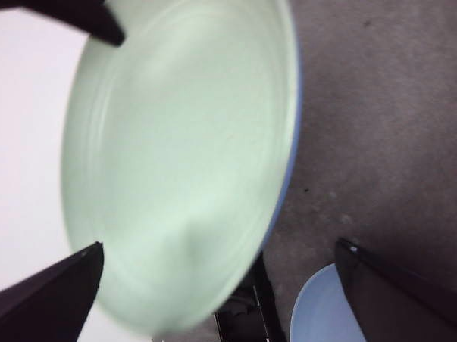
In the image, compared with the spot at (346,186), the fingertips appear lower.
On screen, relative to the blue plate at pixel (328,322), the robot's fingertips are higher.
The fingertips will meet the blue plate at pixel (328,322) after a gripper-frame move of 4.3 in to the right, 7.2 in down and 6.4 in forward.
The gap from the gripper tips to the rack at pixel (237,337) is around 13.9 in.
